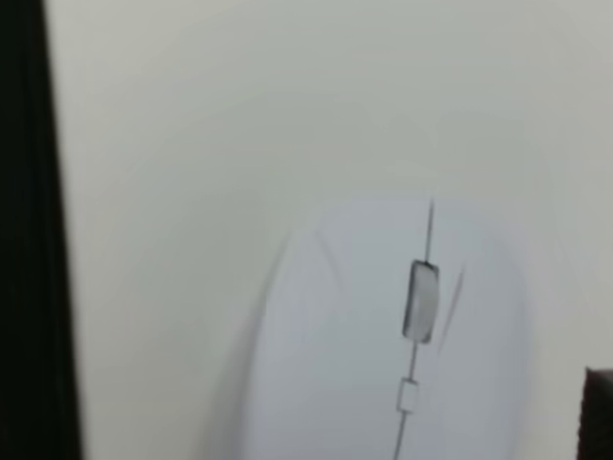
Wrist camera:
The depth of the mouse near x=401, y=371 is 0.193 meters.
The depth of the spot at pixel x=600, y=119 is 0.196 meters.
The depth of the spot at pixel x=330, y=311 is 0.185 meters.
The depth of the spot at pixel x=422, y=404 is 0.196 meters.
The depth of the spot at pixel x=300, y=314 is 0.183 meters.
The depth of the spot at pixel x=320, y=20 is 0.173 meters.
